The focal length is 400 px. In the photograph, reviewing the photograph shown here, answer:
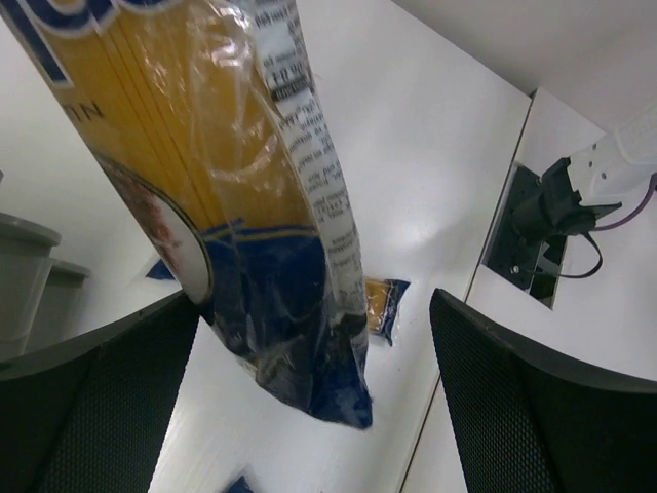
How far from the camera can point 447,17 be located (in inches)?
27.14

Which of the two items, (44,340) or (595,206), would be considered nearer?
(44,340)

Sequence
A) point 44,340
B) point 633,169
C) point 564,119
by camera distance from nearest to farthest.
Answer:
1. point 44,340
2. point 633,169
3. point 564,119

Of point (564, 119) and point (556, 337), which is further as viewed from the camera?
point (564, 119)

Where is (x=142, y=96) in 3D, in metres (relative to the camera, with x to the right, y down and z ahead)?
(-0.034, -0.028, 0.073)

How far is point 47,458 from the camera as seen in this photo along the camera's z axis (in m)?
0.07

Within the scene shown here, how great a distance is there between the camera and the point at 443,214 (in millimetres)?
576

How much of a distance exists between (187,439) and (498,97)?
689 millimetres

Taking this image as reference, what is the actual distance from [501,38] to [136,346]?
775 mm

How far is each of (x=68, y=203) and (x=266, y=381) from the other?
1.322 ft

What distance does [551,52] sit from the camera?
0.67m

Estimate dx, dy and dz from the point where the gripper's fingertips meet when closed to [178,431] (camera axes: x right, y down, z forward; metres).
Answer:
(-0.143, 0.163, 0.247)

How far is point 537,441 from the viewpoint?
0.07 meters

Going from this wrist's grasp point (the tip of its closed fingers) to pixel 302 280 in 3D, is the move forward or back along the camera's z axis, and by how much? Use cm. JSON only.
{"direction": "back", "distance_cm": 4.3}

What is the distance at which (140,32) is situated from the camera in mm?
70

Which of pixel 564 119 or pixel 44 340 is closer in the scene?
pixel 44 340

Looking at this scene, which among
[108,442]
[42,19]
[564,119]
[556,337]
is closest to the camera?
[42,19]

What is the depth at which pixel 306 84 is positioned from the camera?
0.278 ft

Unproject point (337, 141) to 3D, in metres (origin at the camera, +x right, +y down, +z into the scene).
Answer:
(0.012, -0.151, 0.557)

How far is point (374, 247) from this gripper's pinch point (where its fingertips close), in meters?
0.38

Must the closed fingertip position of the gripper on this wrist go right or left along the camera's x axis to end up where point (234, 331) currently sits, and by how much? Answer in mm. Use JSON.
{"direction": "left", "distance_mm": 21}

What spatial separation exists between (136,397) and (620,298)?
2.417 ft

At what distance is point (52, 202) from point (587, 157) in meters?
0.58

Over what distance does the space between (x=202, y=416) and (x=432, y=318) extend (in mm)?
343

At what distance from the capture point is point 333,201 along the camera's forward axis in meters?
0.10

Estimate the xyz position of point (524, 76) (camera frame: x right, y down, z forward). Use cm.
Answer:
(35.1, -31.2, 71.7)

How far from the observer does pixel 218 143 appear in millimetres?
81
